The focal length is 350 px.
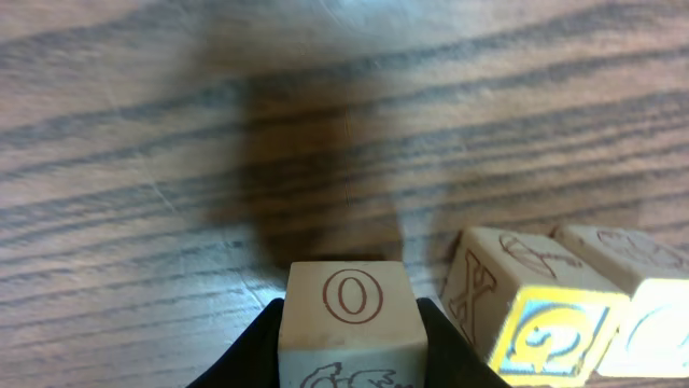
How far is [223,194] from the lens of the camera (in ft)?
0.308

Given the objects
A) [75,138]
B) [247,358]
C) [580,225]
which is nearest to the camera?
[247,358]

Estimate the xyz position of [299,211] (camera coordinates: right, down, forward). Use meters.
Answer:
(-0.013, 0.005, 0.098)

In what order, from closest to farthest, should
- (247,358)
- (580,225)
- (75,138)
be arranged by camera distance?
(247,358) < (75,138) < (580,225)

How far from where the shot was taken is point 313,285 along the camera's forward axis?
0.294 ft

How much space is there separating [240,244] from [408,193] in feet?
0.163

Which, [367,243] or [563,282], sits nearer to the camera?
[563,282]

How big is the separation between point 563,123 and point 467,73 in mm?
32

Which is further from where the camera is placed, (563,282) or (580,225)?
(580,225)

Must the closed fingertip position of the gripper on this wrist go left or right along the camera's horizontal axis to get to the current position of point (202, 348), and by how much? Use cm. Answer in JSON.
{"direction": "left", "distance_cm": 4.5}

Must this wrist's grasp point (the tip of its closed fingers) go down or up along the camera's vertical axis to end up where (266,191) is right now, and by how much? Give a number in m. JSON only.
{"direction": "up", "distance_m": 0.035}

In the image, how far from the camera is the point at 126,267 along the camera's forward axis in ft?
0.323

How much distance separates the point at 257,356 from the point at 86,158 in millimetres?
66

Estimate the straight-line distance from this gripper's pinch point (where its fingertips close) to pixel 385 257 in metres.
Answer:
0.022

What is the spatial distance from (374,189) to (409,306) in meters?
0.032

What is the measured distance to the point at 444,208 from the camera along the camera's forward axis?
10.2 cm

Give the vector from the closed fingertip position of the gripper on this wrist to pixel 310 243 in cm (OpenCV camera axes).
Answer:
(-0.9, -2.0, 0.6)

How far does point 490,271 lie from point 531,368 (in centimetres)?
2.6

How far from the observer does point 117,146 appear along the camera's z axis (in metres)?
0.087

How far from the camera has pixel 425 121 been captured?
0.303 ft

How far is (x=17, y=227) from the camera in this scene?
0.091 meters

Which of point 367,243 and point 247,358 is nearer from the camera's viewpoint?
point 247,358

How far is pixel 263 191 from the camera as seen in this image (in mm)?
95

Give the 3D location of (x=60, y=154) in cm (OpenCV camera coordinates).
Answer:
(-7.1, -1.0, 8.6)

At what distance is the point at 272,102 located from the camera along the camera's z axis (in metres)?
0.087

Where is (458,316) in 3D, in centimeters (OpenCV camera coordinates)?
(3.2, 3.5, 10.0)

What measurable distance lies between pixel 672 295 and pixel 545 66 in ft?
0.208
